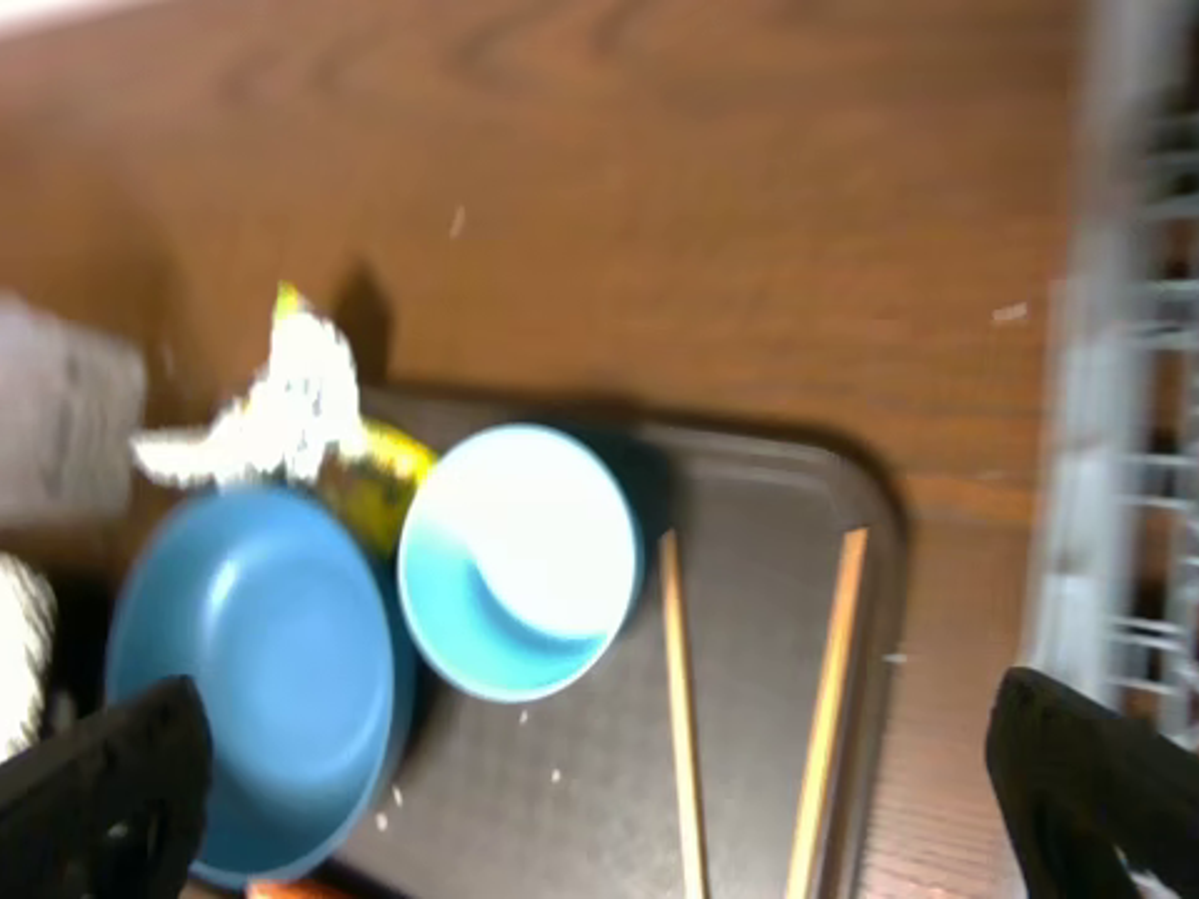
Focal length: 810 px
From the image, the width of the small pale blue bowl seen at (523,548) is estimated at 116 millimeters.
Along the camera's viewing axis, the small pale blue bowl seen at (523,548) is 414 millimeters out.
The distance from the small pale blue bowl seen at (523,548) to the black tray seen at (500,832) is 142 millimeters.
